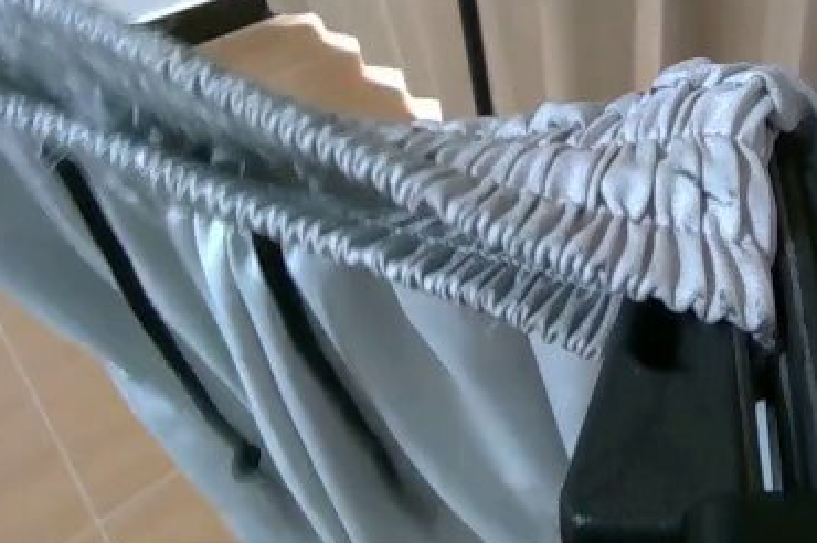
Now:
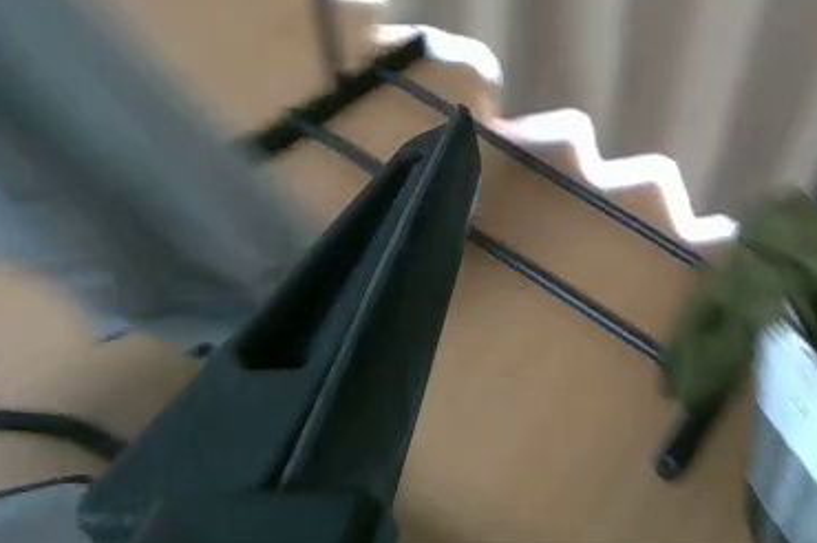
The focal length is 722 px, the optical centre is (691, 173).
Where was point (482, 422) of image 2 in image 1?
out of view
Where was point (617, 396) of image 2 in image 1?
out of view
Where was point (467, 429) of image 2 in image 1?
out of view
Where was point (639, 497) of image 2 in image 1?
out of view
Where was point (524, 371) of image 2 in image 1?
out of view
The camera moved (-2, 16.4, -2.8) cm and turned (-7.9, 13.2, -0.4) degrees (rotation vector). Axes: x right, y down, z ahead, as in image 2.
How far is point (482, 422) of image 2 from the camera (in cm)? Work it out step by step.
Same point in image 1: out of view, so can't triangulate
Estimated depth ≈ 83.3 cm
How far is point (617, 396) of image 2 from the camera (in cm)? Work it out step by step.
Same point in image 1: out of view, so can't triangulate
Estimated depth ≈ 88.0 cm
